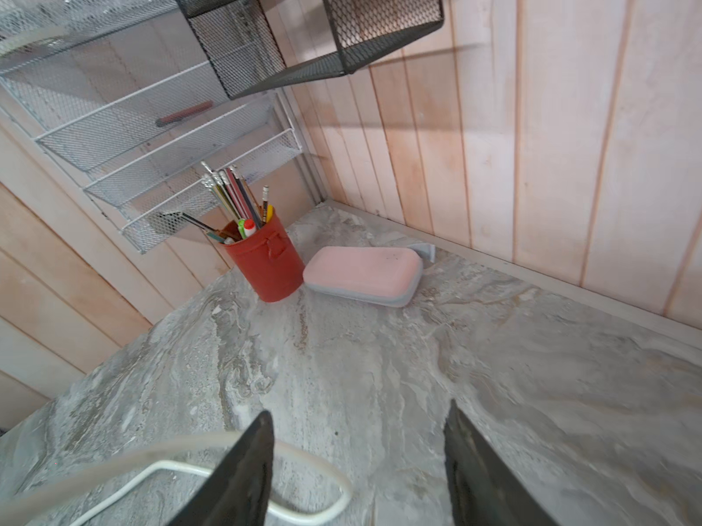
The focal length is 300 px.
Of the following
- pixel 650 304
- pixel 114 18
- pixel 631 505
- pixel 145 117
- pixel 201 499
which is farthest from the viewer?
pixel 145 117

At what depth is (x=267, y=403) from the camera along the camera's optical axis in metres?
0.349

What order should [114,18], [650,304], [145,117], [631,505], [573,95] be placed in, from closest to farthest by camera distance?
[631,505] → [573,95] → [650,304] → [114,18] → [145,117]

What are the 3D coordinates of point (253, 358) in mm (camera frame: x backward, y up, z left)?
(-413, -122, 134)

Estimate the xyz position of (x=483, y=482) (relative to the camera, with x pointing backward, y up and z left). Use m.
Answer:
(-0.066, -0.046, -0.030)

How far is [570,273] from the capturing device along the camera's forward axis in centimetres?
32.6

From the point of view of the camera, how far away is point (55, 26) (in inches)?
13.95

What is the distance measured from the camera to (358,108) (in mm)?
466

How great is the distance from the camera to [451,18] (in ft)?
0.925

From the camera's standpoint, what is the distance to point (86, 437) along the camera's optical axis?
0.423 meters

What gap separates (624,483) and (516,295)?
0.551 ft

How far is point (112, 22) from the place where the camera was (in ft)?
1.322

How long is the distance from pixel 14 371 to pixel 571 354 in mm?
828

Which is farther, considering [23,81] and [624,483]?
[23,81]

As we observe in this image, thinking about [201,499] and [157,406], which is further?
[157,406]

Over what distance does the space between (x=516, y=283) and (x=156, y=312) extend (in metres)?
0.669

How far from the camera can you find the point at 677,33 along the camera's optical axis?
17.9cm

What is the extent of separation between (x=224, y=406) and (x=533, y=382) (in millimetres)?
344

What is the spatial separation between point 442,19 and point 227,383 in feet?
1.449

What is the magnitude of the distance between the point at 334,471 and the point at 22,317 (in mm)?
597

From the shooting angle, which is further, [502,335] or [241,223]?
[241,223]

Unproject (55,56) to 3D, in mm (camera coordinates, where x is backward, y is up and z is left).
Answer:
(-418, 267, 408)

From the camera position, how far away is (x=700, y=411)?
0.201 meters
